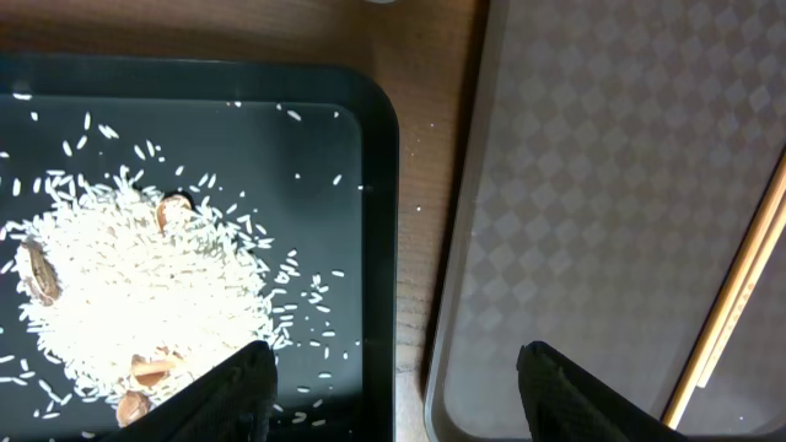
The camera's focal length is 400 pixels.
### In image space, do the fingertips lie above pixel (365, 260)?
no

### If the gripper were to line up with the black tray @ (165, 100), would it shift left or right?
left

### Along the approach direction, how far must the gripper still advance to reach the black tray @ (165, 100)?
about 10.4 cm

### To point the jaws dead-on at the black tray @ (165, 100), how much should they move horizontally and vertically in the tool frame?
left: 9.8 cm, up: 4.4 cm

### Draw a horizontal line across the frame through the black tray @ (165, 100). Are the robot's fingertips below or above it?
below

